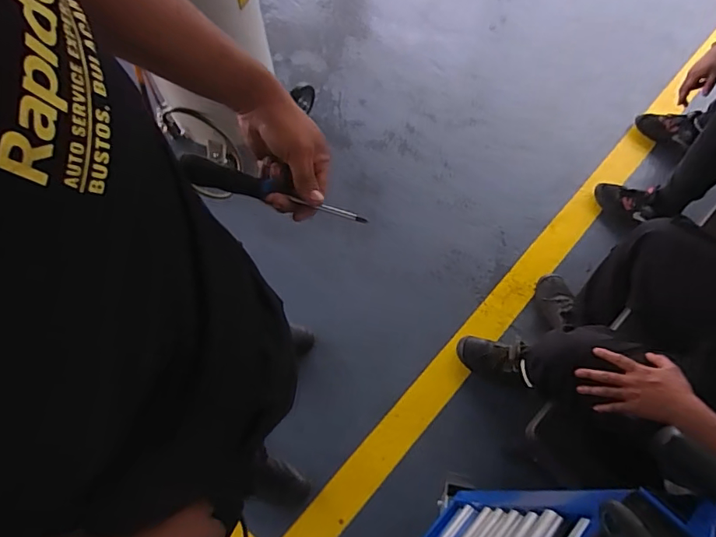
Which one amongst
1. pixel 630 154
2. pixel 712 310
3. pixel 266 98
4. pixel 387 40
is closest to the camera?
pixel 266 98

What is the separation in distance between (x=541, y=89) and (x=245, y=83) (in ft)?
6.07

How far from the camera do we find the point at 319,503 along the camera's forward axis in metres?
1.34

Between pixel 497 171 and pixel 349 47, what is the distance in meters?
0.87

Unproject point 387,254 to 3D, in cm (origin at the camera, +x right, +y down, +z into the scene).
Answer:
(10.3, -5.0, 164.1)

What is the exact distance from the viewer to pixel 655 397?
82.3cm

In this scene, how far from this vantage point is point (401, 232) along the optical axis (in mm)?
1667

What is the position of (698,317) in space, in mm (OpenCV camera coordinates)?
(731, 104, 1024)

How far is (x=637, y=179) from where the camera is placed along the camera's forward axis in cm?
170.9

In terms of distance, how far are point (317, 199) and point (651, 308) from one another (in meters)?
0.93

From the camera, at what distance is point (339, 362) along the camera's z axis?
1.48m

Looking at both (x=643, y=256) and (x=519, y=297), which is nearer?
(x=643, y=256)

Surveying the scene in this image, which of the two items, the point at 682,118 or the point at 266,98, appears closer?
the point at 266,98

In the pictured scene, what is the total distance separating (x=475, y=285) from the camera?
1.57 meters

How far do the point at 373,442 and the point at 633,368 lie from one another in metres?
0.77

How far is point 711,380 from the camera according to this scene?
2.773 feet

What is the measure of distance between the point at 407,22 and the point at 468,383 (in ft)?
5.27

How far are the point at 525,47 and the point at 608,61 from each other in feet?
1.19

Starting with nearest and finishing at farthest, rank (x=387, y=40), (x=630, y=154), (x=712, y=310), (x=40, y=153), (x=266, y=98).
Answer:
1. (x=40, y=153)
2. (x=266, y=98)
3. (x=712, y=310)
4. (x=630, y=154)
5. (x=387, y=40)

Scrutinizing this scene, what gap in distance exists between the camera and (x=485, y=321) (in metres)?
1.51

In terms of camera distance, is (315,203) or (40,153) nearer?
(40,153)

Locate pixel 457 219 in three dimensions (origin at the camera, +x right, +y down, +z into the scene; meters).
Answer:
(0.353, -0.173, 1.695)

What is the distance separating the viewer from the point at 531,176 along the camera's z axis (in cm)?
176.8
